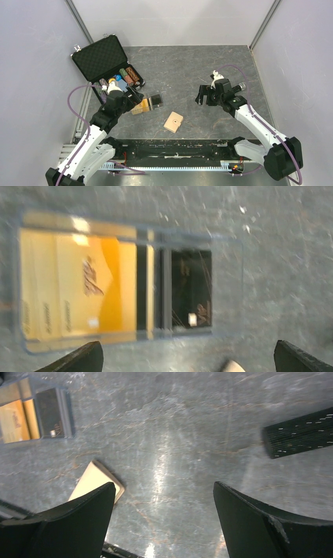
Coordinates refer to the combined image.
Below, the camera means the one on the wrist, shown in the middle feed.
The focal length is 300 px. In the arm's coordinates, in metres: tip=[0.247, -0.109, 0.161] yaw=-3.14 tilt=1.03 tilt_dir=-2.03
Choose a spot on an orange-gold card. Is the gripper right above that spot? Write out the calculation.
Orange-gold card: pixel (81, 287)
Spot straight below the gripper: (92, 332)
Error right in the picture ≈ -0.011 m
Error up in the picture ≈ 0.039 m
Picture right, in the arm's axes = (cos(yaw), sin(yaw)) = (cos(-3.14), sin(-3.14)) = (-1.000, -0.002)
Picture up, in the arm's axes = (-sin(yaw), cos(yaw)) = (0.002, -1.000)
Move = error right × picture right + error up × picture up = -0.011 × (-1.000, -0.002) + 0.039 × (0.002, -1.000) = (0.011, -0.039) m
Target = tip + move = (0.247, -0.109) + (0.011, -0.039) = (0.258, -0.148) m
Length of the move = √(0.011² + (-0.039)²) = 0.041 m
Lined up (within 0.02 m)? 0.041 ≥ 0.02, so no
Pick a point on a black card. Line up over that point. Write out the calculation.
Black card: pixel (192, 289)
Spot straight below the gripper: (92, 332)
Error right in the picture ≈ 0.100 m
Error up in the picture ≈ 0.042 m
Picture right, in the arm's axes = (cos(yaw), sin(yaw)) = (cos(-3.14), sin(-3.14)) = (-1.000, -0.002)
Picture up, in the arm's axes = (-sin(yaw), cos(yaw)) = (0.002, -1.000)
Move = error right × picture right + error up × picture up = 0.100 × (-1.000, -0.002) + 0.042 × (0.002, -1.000) = (-0.100, -0.042) m
Target = tip + move = (0.247, -0.109) + (-0.100, -0.042) = (0.147, -0.151) m
Length of the move = √((-0.100)² + (-0.042)²) = 0.108 m
Lined up before the move (within 0.02 m)? 0.108 ≥ 0.02, so no
